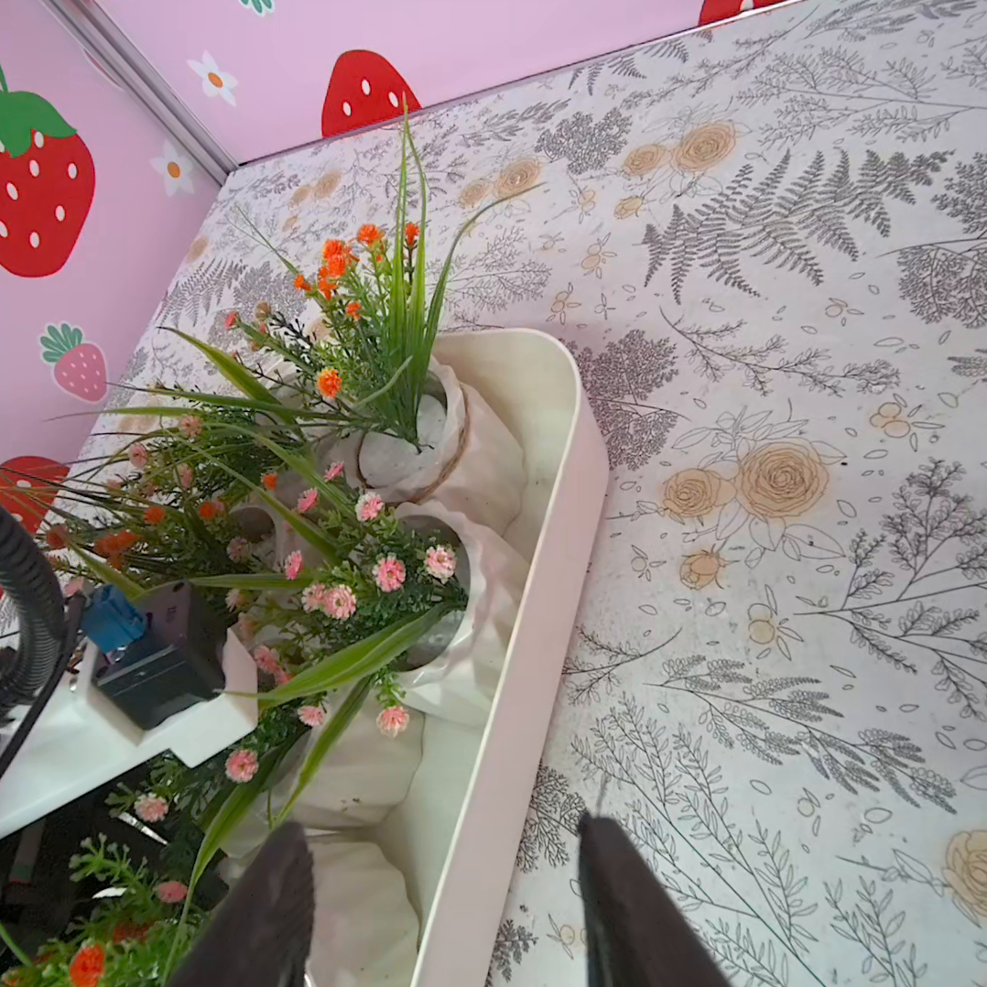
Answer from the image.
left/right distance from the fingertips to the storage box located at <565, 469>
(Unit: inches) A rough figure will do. 2 inches right
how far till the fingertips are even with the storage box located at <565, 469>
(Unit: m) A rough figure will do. 0.19 meters
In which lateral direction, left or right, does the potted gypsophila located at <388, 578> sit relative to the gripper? Left
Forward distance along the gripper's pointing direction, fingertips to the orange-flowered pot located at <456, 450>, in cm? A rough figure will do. 24 centimeters
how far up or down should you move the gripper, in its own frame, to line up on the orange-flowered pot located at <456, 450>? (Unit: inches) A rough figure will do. 1 inch down
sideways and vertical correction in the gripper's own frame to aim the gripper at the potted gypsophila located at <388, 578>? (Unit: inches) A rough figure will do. 1 inch left, 1 inch down
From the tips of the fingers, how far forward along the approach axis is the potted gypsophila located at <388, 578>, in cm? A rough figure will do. 12 centimeters
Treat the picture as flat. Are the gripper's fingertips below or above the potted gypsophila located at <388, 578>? Below
